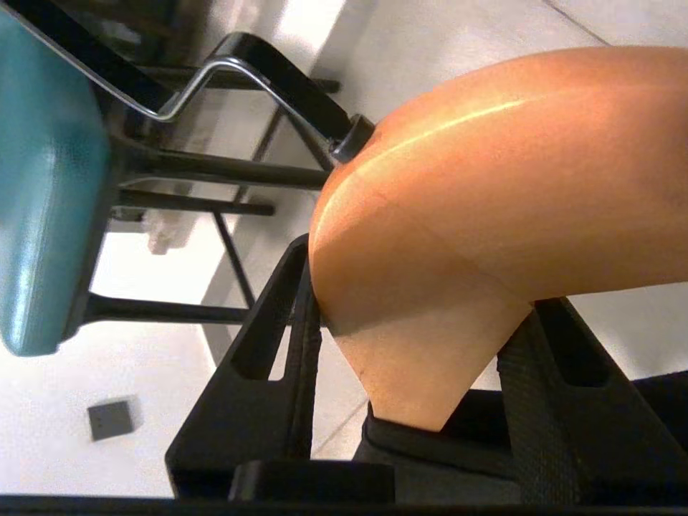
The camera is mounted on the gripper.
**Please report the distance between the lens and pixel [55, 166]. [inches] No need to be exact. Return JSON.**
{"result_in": 22}

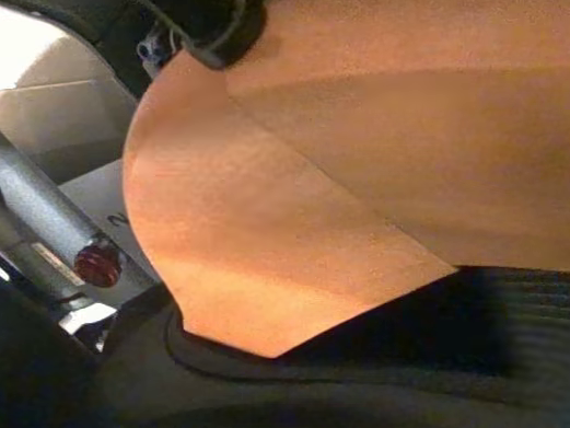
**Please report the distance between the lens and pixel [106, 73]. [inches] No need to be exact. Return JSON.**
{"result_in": 12}

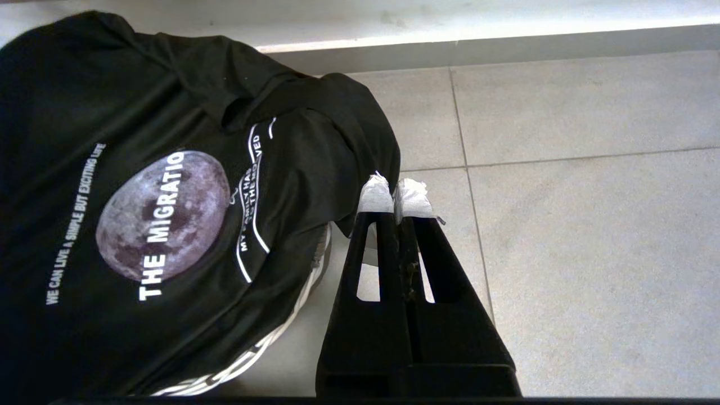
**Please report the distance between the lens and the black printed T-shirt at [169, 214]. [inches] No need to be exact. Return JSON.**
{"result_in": 13}

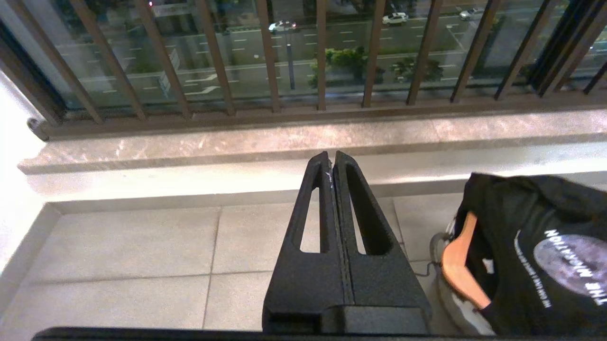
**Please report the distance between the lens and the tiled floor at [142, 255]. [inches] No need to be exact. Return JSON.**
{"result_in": 38}

